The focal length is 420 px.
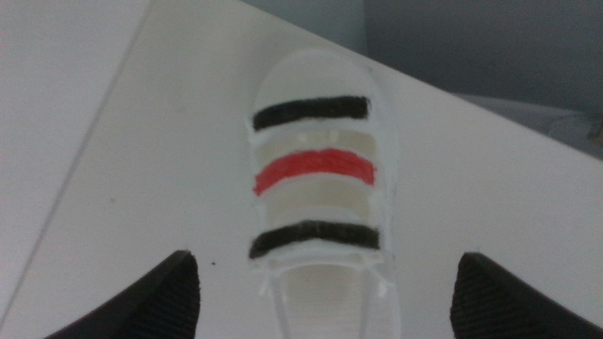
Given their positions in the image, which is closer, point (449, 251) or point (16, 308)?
point (449, 251)

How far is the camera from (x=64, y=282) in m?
0.220

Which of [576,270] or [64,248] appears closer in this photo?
[576,270]

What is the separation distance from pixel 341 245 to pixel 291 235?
0.018 m

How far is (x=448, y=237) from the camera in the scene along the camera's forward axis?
0.586ft

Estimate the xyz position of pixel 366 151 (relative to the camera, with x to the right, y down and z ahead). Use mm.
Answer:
(30, -8, 177)

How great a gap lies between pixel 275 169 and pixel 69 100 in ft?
0.375

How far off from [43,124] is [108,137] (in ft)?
0.099

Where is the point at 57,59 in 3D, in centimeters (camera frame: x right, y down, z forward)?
(-10.7, -5.0, 19.3)

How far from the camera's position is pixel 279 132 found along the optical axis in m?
0.173

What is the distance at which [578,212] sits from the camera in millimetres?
168

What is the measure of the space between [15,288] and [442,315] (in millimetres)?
212

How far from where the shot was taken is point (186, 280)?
110 millimetres

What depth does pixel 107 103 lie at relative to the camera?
0.731 ft

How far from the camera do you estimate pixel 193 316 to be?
116 millimetres

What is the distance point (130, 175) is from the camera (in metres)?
0.216

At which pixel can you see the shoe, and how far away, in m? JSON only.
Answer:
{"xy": [316, 184], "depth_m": 0.159}
